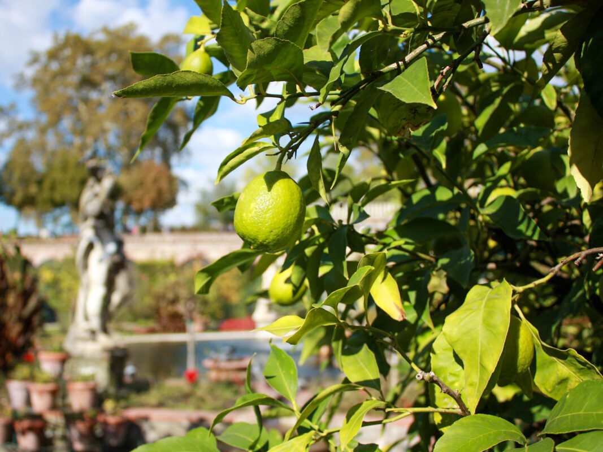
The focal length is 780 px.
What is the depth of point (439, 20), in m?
0.750
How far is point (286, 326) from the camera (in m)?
0.731
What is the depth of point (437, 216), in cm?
79.4
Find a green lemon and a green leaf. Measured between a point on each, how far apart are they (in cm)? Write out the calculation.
Green lemon: pixel (270, 212), depth ≈ 72.8 cm
Green leaf: pixel (479, 335), depth ≈ 72.1 cm
Gap in the image plane ≈ 22.4 cm
Depth gap = 72.8 - 72.1 = 0.7 cm
Straight-line distance = √(gap in the image plane² + depth gap²) = √(22.4² + 0.7²) = 22.4 cm
